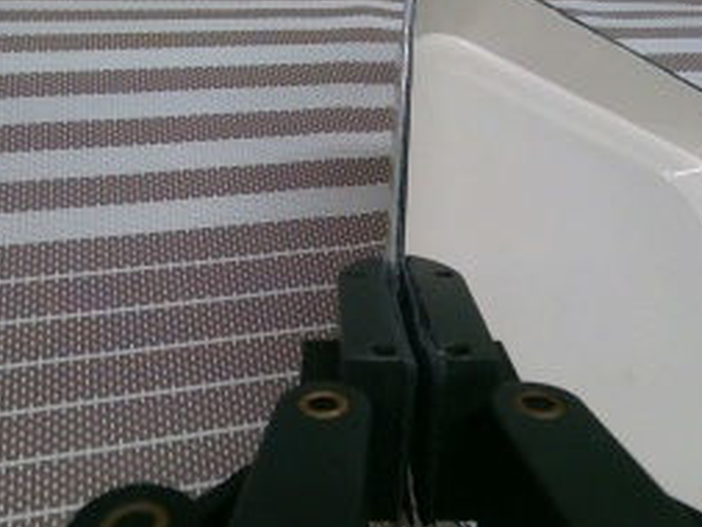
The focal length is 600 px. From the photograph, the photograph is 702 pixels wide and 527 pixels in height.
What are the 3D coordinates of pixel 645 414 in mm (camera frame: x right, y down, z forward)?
(82, 42, 168)

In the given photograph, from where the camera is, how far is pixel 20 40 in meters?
0.21

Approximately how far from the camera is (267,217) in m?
0.19

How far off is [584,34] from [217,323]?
145 mm

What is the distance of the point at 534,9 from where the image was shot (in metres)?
0.19

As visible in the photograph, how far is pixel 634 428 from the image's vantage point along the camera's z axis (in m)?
0.17

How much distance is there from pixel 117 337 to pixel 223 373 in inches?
1.21

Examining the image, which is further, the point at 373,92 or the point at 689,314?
the point at 373,92

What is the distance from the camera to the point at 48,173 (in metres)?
0.18

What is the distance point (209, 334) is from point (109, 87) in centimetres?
9.9

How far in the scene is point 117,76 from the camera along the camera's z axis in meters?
0.21

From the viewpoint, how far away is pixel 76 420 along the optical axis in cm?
14.9

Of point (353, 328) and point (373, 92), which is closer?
point (353, 328)

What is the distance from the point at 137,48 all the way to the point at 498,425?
0.20 meters

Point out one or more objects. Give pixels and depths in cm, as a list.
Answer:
- dish [603,262]: 18.6 cm

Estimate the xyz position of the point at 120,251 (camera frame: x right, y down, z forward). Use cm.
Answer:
(-6.8, -0.4, 17.5)

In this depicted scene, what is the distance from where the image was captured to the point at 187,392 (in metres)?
0.16

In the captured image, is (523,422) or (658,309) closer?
(523,422)
